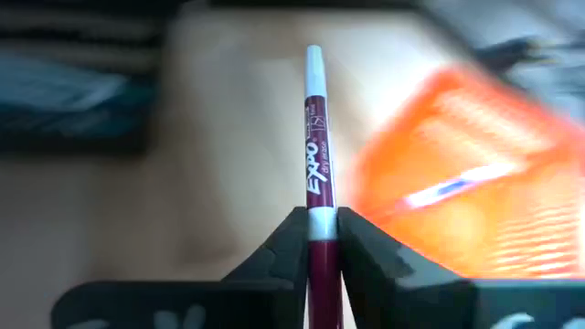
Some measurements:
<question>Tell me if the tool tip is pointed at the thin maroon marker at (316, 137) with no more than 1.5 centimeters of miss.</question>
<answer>No.</answer>
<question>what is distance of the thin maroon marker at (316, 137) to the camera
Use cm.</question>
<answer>11.5 centimeters.</answer>
